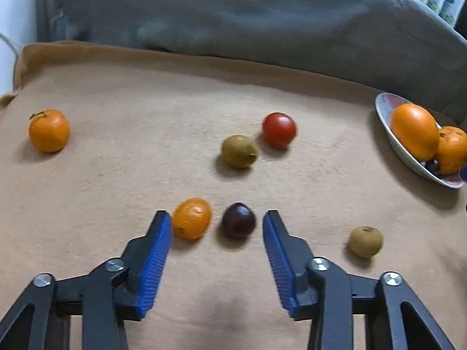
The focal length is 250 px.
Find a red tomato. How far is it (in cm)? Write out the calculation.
Position in the image: (278, 130)
Opposite edges: (268, 147), (287, 115)
Size in the image = √((287 - 268)² + (147 - 115)²) = 37 px
Actual size ≈ 3.4 cm
Distance = focal length × actual size / size in the image = 250 × 3.4 / 37 = 23.0 cm
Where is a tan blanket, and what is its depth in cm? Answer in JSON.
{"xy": [99, 199], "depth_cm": 15.9}
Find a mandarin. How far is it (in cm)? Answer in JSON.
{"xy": [48, 130], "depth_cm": 16.6}
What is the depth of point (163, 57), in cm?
28.0
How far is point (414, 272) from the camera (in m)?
0.150
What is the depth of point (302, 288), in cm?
7.1
